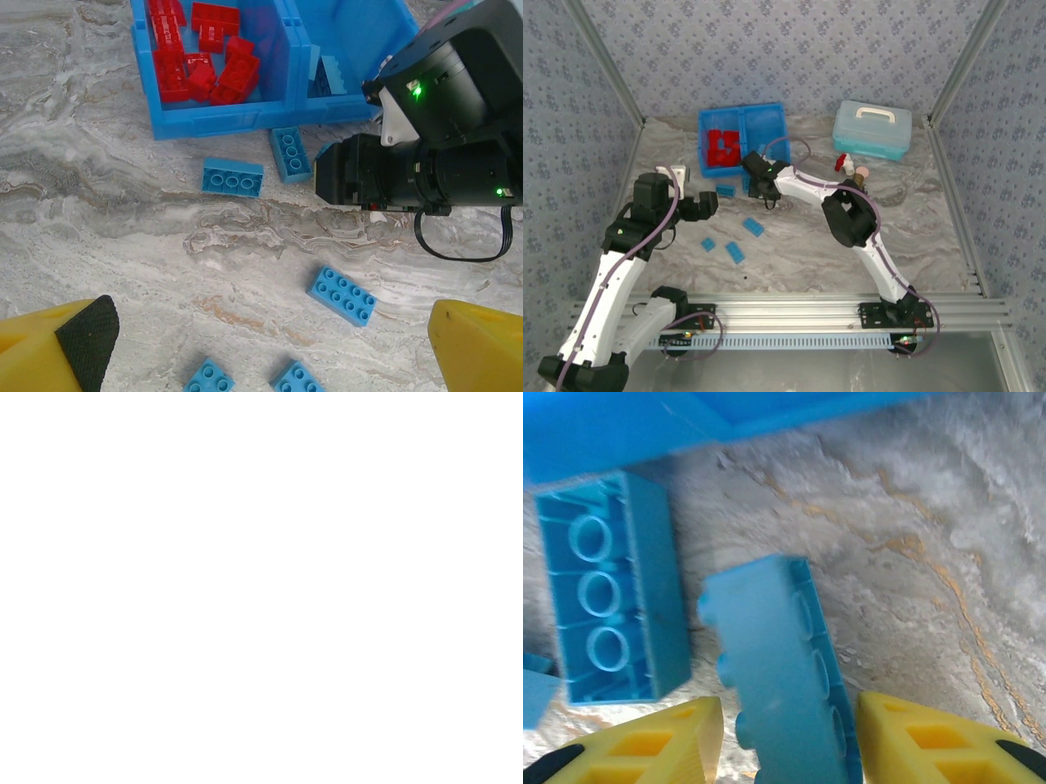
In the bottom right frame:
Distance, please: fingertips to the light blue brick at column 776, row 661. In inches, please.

1.2 in

